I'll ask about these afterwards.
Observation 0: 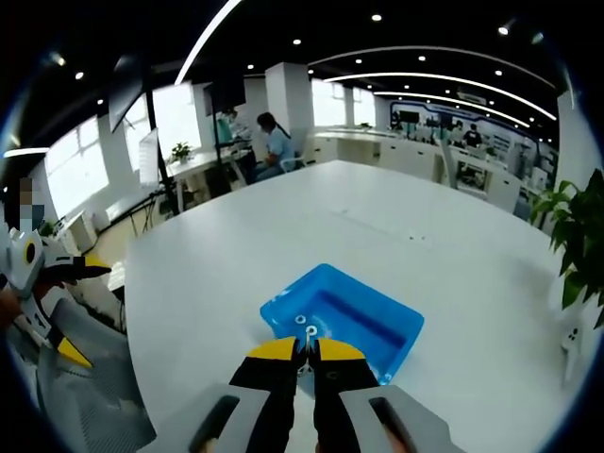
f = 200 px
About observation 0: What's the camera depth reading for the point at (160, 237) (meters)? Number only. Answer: 0.522
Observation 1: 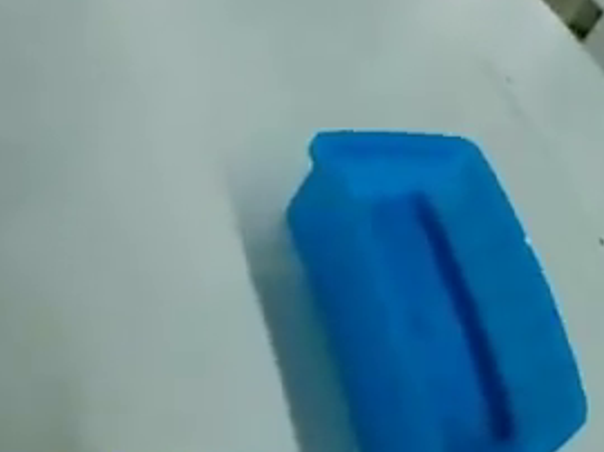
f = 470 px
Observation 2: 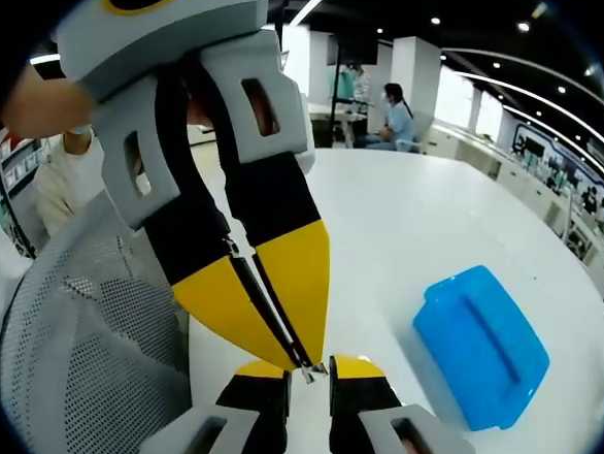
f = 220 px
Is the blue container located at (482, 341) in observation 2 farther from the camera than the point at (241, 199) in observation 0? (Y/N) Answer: N
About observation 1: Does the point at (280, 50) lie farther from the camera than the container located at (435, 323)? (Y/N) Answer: Y
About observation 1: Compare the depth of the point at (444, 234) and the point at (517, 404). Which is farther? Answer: point at (444, 234)
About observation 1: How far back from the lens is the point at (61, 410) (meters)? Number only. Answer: 0.152
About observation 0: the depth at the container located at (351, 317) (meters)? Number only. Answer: 0.267
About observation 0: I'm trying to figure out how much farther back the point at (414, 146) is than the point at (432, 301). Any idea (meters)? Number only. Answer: 1.726
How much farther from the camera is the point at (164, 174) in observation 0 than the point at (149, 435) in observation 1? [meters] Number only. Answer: 0.529
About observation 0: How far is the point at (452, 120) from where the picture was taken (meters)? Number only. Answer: 3.086
